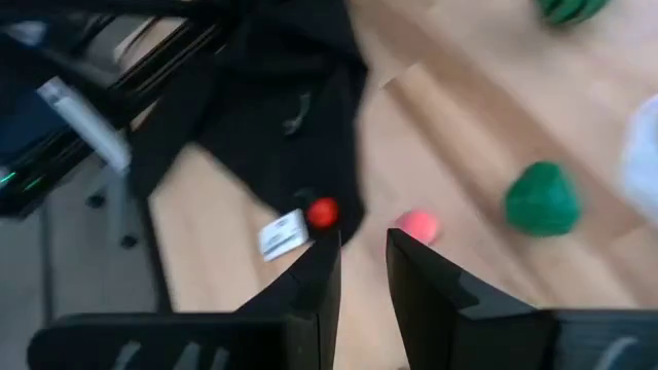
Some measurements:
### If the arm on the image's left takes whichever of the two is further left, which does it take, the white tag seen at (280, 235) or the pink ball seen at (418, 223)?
the white tag

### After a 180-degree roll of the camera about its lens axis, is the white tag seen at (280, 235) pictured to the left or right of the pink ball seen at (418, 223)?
right

